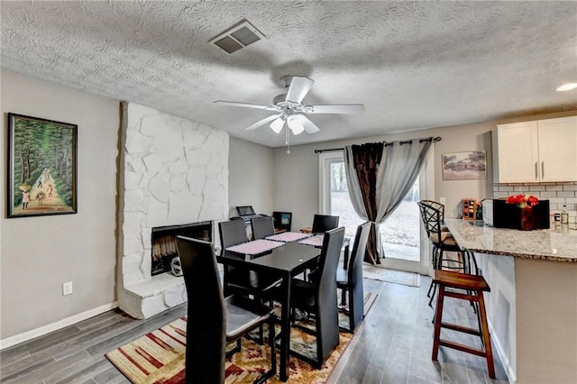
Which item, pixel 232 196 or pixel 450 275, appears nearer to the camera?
pixel 450 275

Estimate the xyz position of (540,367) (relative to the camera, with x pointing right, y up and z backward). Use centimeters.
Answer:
(156, -109, -154)

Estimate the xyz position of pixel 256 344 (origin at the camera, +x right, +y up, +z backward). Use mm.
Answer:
(-284, -1357, -2203)

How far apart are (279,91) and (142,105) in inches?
67.7

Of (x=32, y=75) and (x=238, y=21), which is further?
(x=32, y=75)

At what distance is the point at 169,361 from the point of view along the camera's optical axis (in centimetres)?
199

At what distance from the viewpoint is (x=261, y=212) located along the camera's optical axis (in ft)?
17.2

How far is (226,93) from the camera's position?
8.55ft

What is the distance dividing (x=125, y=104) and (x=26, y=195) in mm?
1327

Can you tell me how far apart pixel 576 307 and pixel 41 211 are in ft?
13.6

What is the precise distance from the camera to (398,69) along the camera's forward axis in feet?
6.93

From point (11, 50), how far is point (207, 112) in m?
1.73

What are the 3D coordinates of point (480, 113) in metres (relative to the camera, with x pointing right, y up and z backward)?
(2.50, 1.02, -3.22)

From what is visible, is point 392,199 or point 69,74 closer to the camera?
point 69,74

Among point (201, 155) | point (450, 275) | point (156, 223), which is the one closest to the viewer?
point (450, 275)

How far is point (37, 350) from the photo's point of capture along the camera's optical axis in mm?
2117

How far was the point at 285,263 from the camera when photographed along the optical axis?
6.46ft

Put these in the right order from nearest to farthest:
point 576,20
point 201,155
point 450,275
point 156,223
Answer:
point 576,20
point 450,275
point 156,223
point 201,155

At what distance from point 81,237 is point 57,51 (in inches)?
68.9

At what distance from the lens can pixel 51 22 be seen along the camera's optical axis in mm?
1555

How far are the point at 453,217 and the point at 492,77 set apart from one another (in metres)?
2.22

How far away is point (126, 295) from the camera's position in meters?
2.78

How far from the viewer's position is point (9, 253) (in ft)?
7.09
